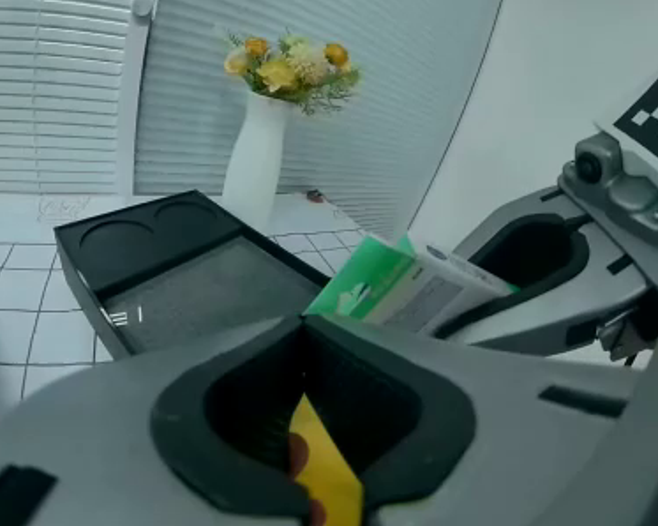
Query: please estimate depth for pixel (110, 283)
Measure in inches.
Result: Looks like 7.7in.
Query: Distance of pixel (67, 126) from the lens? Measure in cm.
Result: About 27.9cm.
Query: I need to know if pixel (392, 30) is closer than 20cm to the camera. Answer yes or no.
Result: no
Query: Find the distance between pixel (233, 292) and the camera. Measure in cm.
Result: Roughly 27.1cm from the viewpoint.
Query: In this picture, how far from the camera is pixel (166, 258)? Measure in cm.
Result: The camera is 24.5cm from pixel (166, 258).
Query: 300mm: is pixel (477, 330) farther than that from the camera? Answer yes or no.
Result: no
